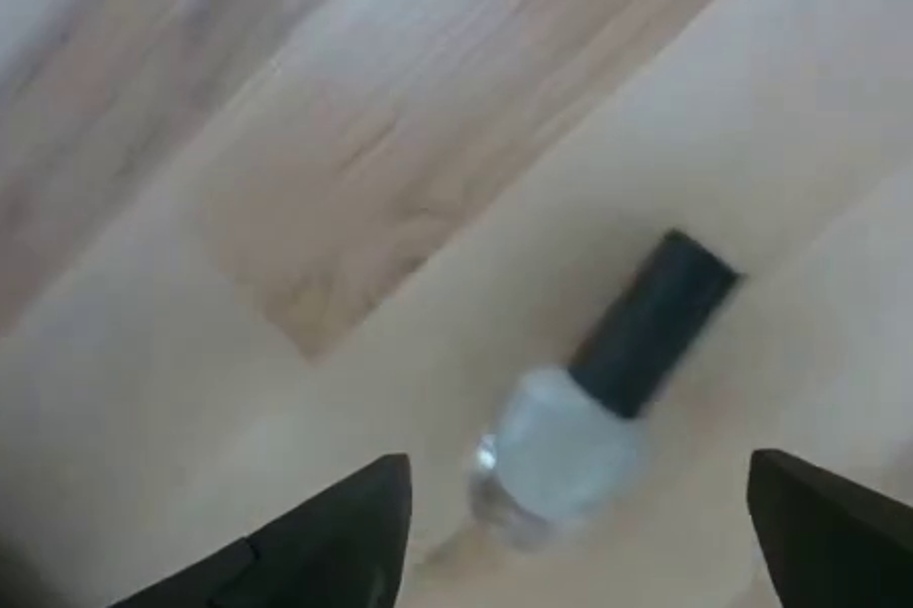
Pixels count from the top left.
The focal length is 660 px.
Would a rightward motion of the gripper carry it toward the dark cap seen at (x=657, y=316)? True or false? true
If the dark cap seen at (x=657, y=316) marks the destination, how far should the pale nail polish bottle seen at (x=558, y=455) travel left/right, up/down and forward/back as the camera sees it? 2 centimetres right; 3 centimetres up; 1 centimetre back
